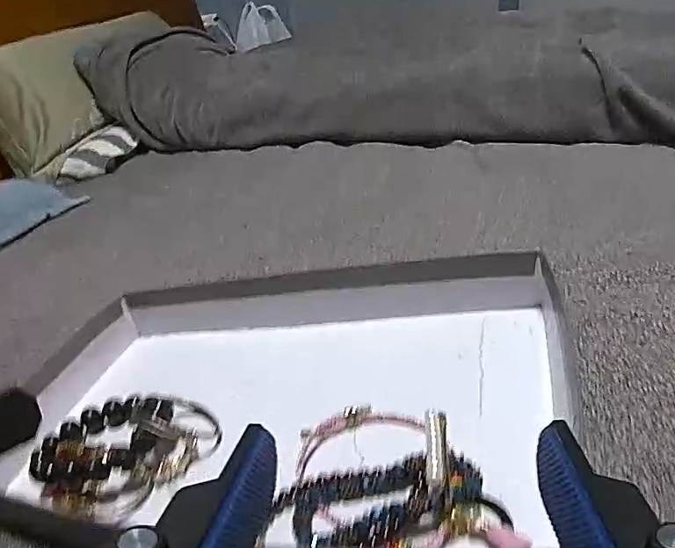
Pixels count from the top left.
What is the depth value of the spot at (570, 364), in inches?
Looks like 8 inches.

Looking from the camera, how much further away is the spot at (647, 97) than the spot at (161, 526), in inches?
The gap is 17 inches.

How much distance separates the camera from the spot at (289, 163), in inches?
The depth is 29 inches.

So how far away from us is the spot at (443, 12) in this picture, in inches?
Somewhere near 81 inches.

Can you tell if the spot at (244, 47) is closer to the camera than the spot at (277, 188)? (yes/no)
No

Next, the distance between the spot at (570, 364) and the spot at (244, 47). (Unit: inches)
Close to 82 inches.

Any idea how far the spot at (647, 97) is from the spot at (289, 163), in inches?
Close to 19 inches.

